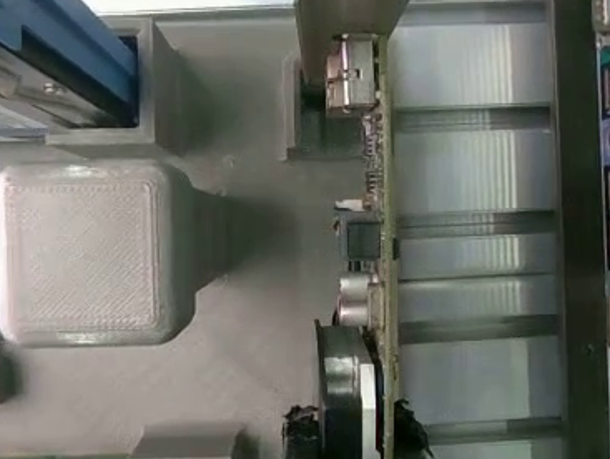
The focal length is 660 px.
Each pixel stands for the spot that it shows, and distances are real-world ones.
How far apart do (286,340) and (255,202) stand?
0.052 meters

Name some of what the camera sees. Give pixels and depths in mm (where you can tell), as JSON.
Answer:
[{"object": "gpu", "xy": [376, 193]}, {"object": "gray tray", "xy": [240, 336], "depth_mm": 242}]

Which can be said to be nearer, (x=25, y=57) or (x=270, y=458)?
(x=25, y=57)

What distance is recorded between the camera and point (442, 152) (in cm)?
24.7

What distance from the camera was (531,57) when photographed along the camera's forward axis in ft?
0.806

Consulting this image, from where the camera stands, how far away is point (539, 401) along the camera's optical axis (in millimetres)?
247

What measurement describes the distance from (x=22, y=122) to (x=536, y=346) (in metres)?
0.195

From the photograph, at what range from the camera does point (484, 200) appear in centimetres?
24.7

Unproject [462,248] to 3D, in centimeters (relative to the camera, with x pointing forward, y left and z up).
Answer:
(24.7, -6.0, -0.7)

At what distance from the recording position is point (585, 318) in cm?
23.0

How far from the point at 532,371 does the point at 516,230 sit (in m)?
0.055

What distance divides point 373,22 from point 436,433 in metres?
0.169

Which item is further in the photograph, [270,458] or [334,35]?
[270,458]

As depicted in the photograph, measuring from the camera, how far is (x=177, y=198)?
0.105 m

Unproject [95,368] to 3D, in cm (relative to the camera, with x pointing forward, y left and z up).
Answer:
(24.2, 7.7, -5.1)

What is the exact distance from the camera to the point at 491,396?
248 mm

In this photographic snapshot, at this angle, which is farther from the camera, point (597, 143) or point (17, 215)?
point (597, 143)

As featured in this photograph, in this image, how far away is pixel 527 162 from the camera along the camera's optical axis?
0.808 feet
